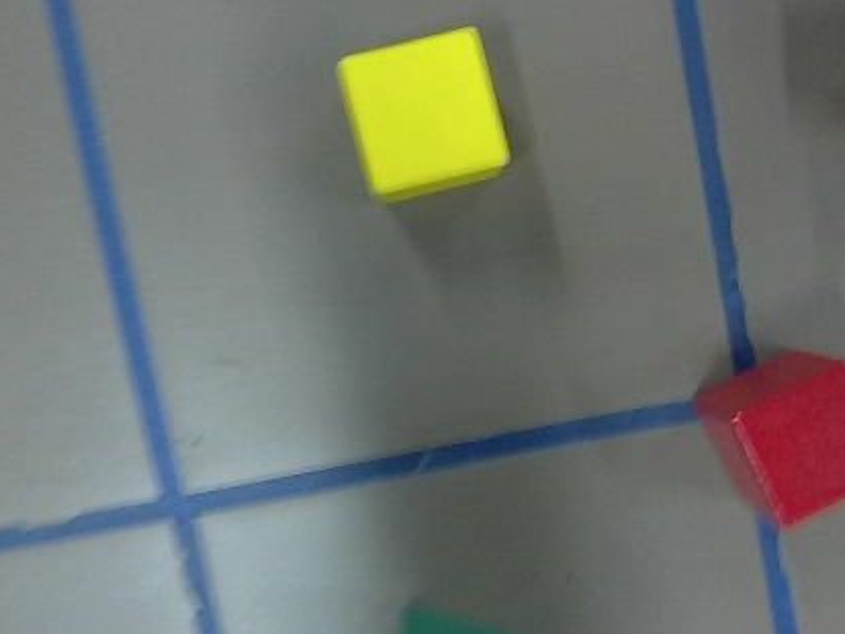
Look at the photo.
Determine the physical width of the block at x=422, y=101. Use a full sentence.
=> To grasp the block at x=422, y=101, the gripper must open about 5.1 cm.
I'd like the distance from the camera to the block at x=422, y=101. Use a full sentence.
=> From where the picture was taken, the block at x=422, y=101 is about 33.4 cm away.
